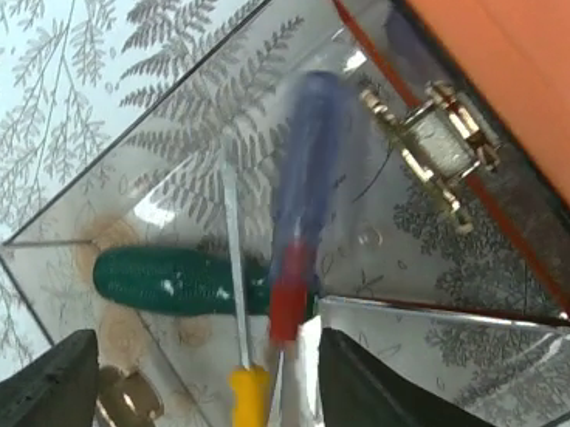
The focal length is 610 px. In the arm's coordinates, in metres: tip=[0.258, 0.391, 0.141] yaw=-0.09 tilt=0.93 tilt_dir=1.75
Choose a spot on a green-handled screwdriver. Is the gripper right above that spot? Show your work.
Green-handled screwdriver: at (175, 279)
Where the gripper would land: (294, 317)
Gap right in the picture ≈ -0.050 m
Gap up in the picture ≈ 0.015 m
Picture right, in the arm's axes = (cos(yaw), sin(yaw)) = (cos(-0.09), sin(-0.09)) = (0.996, -0.090)
Picture up, in the arm's axes = (-sin(yaw), cos(yaw)) = (0.090, 0.996)
Move = gap right × picture right + gap up × picture up = -0.050 × (0.996, -0.090) + 0.015 × (0.090, 0.996) = (-0.048, 0.019) m
Goal = tip + move = (0.258, 0.391) + (-0.048, 0.019) = (0.210, 0.410) m
Distance to move = √((-0.048)² + 0.019²) = 0.052 m
Lined up (within 0.02 m)? 0.052 ≥ 0.02, so no
